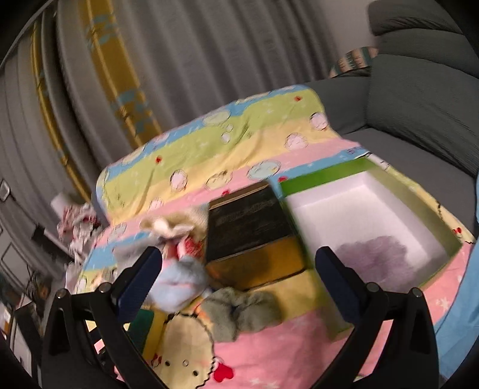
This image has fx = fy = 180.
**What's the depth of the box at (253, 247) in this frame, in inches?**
8.2

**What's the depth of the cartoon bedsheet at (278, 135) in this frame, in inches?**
23.7

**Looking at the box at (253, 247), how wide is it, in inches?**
4.5

